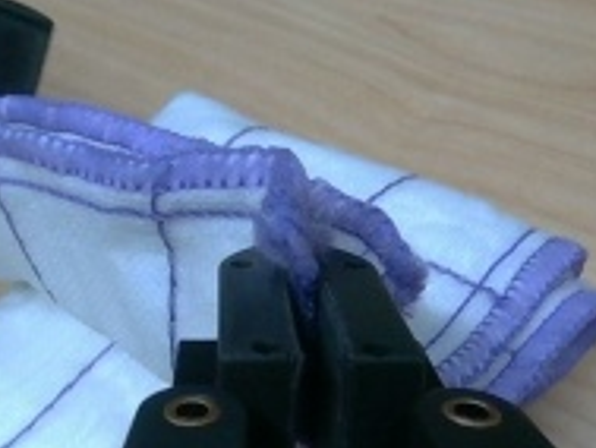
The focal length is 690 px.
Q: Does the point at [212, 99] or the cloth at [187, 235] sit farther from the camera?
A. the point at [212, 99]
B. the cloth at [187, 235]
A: A.
